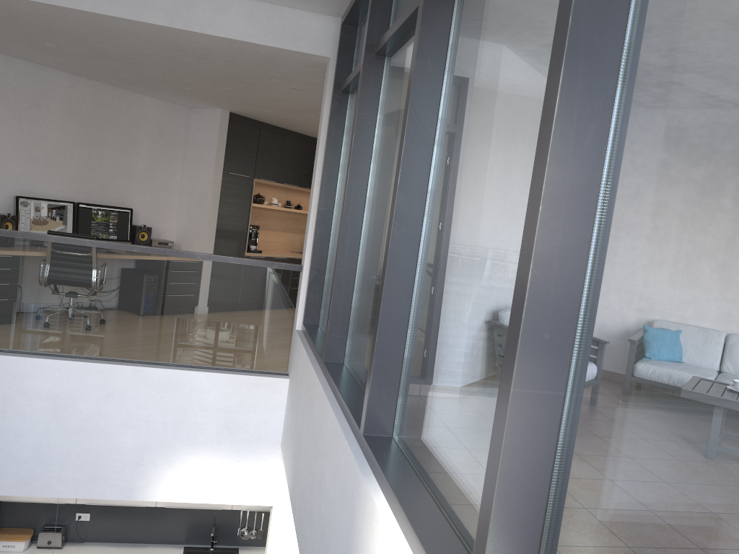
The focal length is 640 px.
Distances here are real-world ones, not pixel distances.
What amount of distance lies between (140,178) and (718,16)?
7925 mm

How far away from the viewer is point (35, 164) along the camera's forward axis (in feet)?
22.9

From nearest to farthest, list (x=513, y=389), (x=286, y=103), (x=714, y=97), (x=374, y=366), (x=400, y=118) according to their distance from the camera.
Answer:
(x=714, y=97), (x=513, y=389), (x=374, y=366), (x=400, y=118), (x=286, y=103)

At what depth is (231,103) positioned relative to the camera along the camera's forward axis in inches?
304

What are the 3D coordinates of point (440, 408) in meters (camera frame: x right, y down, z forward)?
(0.23, 0.43, 2.08)

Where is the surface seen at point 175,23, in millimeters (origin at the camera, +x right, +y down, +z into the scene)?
(-1394, -1825, 4604)

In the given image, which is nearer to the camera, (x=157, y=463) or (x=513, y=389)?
(x=513, y=389)

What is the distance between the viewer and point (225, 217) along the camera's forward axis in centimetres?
862

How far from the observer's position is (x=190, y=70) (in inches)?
238

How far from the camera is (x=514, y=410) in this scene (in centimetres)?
132

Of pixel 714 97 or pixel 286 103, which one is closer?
pixel 714 97

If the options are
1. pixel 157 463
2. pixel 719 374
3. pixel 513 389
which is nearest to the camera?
pixel 719 374

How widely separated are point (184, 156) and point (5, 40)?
2964 mm

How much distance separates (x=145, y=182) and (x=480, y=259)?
714cm

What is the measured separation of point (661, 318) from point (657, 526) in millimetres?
336

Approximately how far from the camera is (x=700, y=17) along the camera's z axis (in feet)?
3.52

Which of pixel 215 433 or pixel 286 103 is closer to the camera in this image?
pixel 215 433

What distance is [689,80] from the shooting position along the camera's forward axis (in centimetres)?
108

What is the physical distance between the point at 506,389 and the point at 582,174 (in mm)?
470

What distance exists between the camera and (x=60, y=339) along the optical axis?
4.78 m

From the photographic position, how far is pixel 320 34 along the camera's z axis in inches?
189

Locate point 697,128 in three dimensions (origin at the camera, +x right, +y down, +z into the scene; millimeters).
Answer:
(537, -244, 1048)
